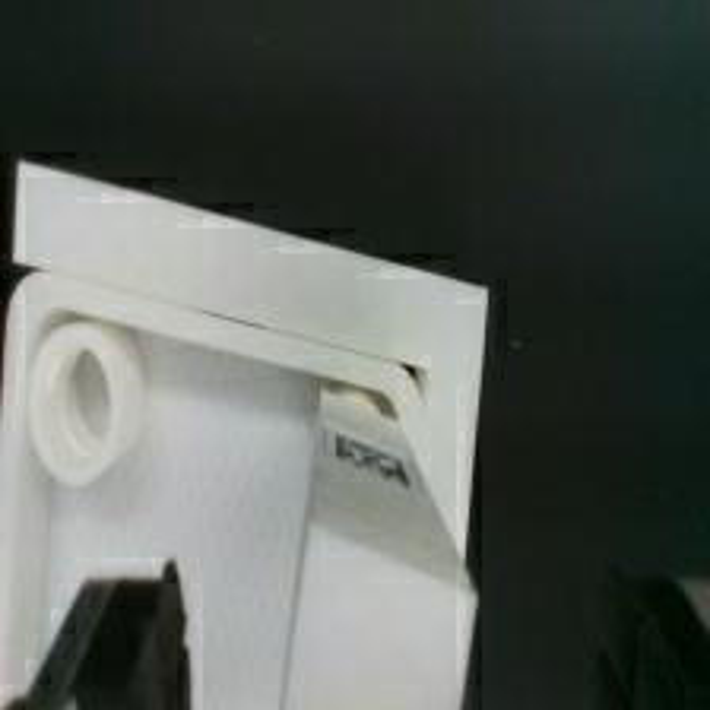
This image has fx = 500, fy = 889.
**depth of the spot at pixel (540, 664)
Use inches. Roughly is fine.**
9 in

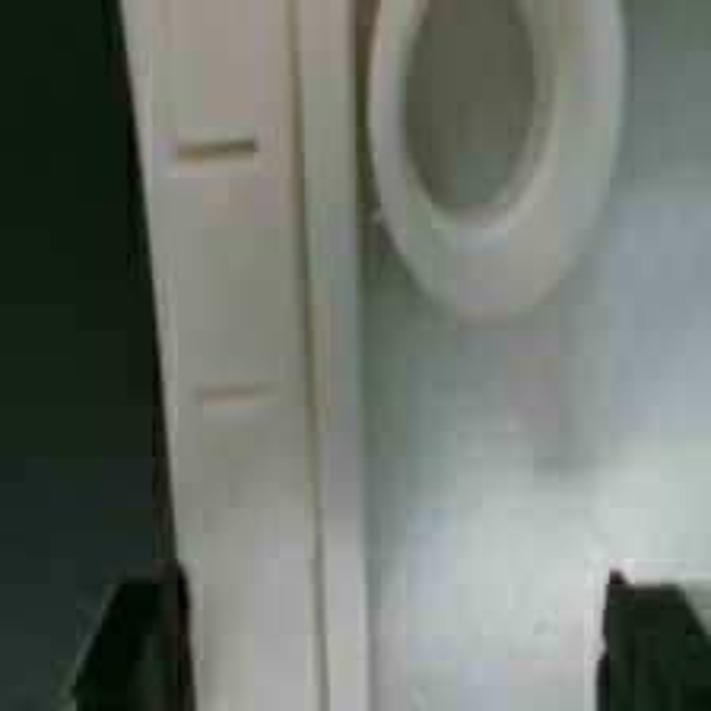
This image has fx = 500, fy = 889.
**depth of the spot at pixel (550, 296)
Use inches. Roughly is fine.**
4 in

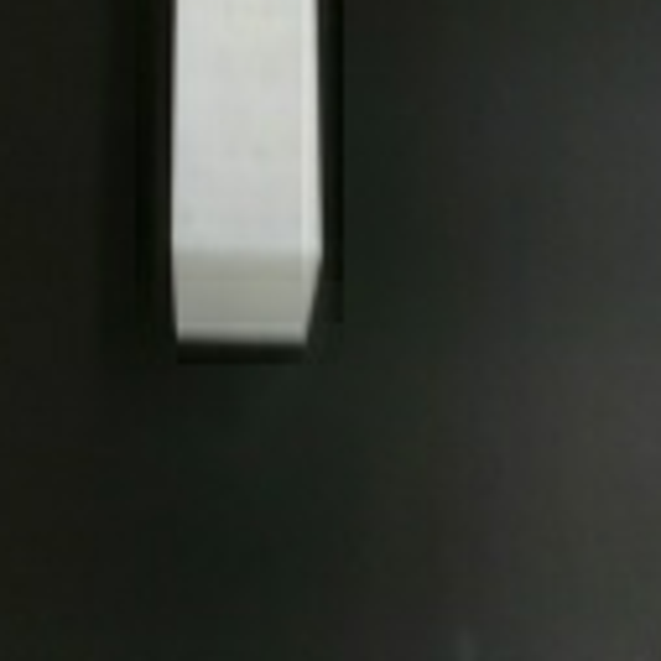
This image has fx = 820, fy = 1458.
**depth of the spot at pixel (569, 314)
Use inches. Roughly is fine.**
8 in

